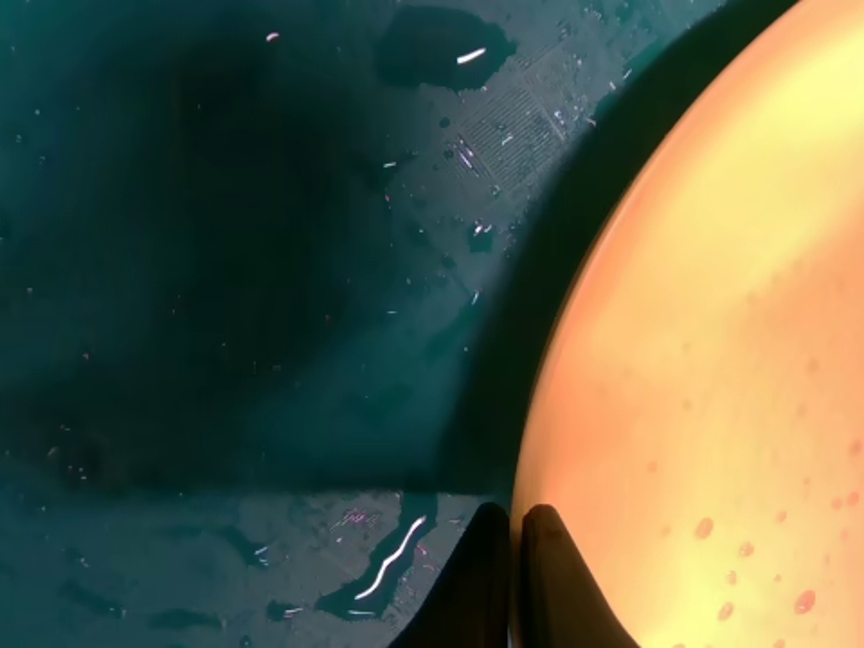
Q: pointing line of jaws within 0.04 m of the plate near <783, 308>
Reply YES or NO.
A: NO
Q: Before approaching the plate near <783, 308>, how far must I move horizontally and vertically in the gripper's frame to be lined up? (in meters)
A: right by 0.051 m, up by 0.027 m
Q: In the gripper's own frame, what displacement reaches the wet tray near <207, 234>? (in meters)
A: left by 0.044 m, up by 0.047 m, forward by 0.011 m
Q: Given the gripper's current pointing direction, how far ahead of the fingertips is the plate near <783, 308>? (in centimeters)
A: around 2.8 cm
